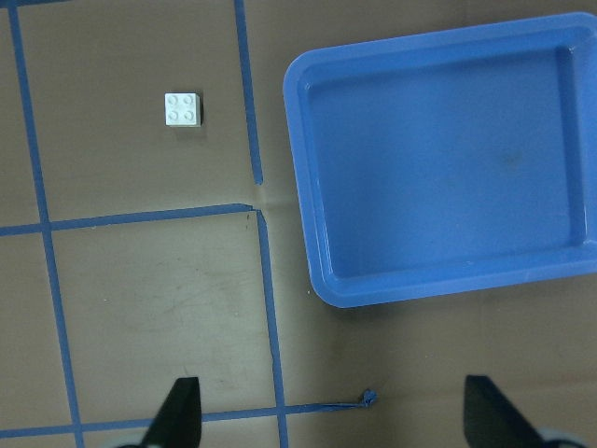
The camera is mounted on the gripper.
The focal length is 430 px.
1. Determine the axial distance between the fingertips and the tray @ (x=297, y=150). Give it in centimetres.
Around 29.5cm
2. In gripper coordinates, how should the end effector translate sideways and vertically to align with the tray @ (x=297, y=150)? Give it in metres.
Left: 0.019m / up: 0.101m
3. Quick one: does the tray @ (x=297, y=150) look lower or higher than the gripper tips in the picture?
Higher
